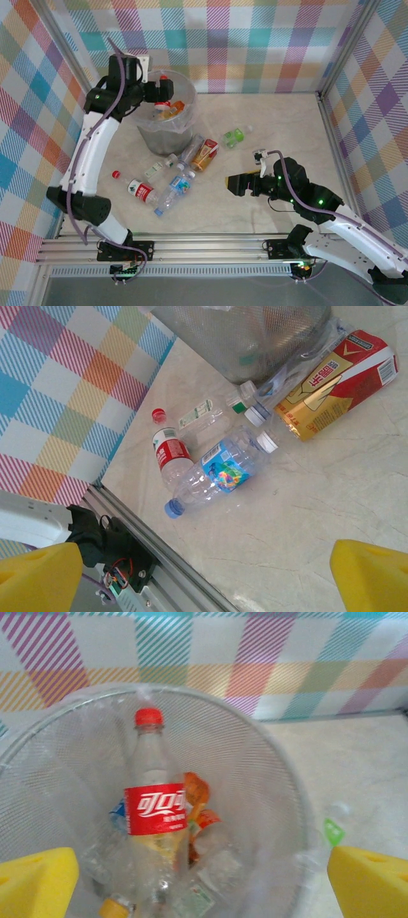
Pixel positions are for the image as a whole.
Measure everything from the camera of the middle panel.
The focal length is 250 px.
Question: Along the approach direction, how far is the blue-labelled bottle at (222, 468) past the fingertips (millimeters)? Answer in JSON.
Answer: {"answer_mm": 244}

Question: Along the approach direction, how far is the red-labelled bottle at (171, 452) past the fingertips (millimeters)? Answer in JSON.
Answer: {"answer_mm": 346}

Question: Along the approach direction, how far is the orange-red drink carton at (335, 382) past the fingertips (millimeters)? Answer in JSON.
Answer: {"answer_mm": 237}

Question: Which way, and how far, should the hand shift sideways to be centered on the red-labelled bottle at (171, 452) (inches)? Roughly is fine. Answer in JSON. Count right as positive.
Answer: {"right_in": -2}

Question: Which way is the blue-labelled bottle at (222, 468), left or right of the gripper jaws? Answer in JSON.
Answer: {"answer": "right"}

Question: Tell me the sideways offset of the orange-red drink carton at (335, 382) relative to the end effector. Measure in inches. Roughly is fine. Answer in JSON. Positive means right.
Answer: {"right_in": 6}

